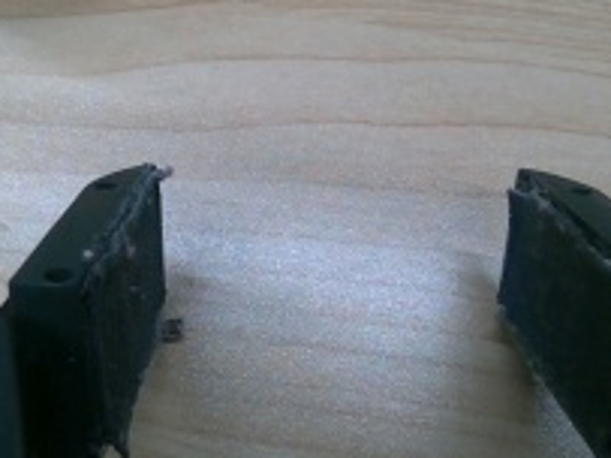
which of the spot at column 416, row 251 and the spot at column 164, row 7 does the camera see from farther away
the spot at column 164, row 7
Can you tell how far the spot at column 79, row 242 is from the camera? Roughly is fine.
about 0.07 metres
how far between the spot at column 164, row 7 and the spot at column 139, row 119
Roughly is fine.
about 0.03 metres
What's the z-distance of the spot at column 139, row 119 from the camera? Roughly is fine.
about 0.12 metres
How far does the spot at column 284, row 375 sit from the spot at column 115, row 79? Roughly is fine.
about 0.07 metres
